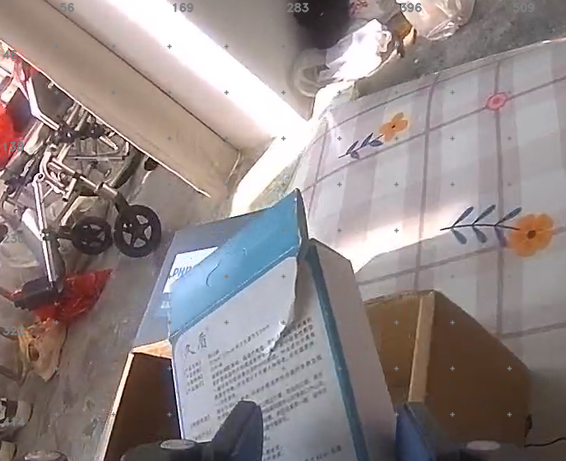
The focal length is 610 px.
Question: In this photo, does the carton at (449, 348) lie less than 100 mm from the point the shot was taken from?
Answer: no

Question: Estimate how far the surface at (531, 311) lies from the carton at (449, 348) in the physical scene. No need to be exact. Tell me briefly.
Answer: I get 129 mm.

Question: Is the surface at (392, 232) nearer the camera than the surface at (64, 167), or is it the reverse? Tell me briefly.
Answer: The surface at (392, 232) sits closer.

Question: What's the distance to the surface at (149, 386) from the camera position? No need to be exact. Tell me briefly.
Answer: About 485 mm.

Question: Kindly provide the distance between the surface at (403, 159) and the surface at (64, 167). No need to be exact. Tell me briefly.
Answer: That's roughly 1476 mm.

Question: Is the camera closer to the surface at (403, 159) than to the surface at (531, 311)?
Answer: no

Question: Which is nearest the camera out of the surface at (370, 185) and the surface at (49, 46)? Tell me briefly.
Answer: The surface at (370, 185) is the nearer one.

